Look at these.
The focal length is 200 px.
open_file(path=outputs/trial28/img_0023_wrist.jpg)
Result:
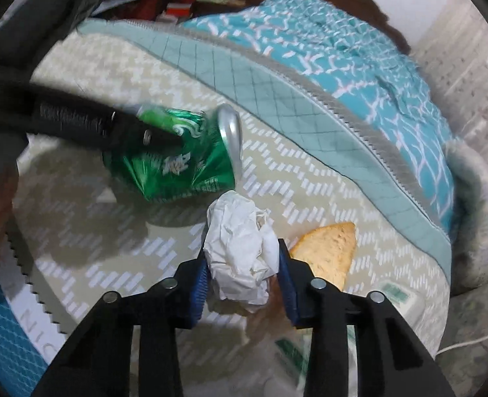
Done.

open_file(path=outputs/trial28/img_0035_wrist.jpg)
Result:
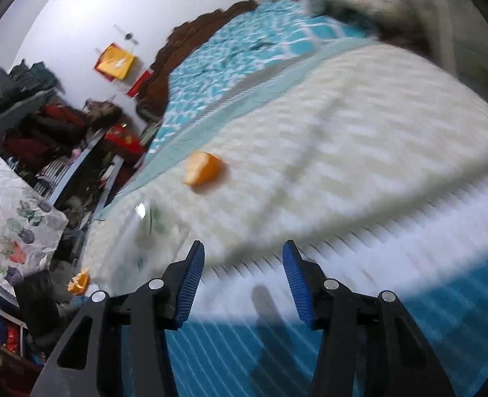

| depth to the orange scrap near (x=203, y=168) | 0.27 meters |
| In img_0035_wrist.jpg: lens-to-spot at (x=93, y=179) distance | 1.47 meters |
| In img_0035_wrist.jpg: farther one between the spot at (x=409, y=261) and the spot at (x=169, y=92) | The spot at (x=169, y=92) |
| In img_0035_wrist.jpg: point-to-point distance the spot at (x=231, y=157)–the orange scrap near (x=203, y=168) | 0.04 meters |
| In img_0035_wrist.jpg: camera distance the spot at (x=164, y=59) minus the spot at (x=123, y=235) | 1.19 meters |
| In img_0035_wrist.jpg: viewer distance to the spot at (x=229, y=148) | 0.30 meters |
